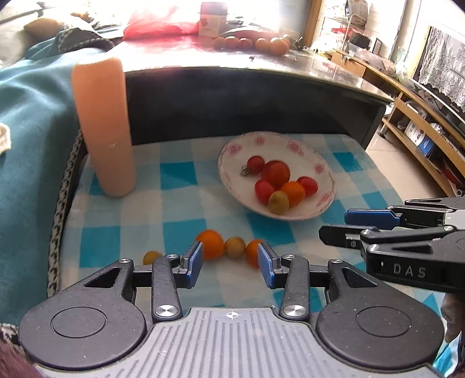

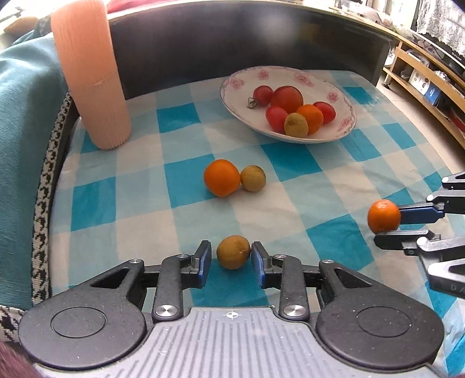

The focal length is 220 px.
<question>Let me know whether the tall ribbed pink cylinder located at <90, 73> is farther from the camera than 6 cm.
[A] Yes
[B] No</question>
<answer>A</answer>
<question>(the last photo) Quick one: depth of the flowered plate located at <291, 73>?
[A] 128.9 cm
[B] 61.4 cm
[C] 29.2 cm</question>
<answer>C</answer>
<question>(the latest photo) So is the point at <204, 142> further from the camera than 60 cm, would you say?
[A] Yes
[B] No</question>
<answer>B</answer>
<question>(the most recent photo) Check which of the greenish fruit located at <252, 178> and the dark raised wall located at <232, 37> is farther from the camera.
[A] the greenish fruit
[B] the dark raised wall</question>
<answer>B</answer>
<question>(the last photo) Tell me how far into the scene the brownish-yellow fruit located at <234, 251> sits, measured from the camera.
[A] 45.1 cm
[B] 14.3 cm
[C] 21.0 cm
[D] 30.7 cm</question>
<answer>B</answer>
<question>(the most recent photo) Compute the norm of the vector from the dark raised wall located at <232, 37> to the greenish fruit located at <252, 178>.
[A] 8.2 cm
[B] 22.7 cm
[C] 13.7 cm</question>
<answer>B</answer>
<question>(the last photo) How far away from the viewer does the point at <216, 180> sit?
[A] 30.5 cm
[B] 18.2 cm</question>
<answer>B</answer>
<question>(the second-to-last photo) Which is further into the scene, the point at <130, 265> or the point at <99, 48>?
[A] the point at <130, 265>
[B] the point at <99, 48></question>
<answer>B</answer>
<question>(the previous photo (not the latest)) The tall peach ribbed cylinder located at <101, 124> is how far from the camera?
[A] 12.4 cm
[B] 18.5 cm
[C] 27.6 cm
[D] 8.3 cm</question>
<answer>B</answer>
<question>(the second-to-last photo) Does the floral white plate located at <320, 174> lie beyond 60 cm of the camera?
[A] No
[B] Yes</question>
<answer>A</answer>
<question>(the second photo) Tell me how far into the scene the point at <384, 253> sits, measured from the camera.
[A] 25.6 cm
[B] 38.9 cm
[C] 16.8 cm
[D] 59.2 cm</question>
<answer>C</answer>
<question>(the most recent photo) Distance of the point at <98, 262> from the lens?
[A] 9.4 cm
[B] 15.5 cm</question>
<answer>B</answer>
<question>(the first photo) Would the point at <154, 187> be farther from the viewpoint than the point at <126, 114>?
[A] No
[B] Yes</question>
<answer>B</answer>
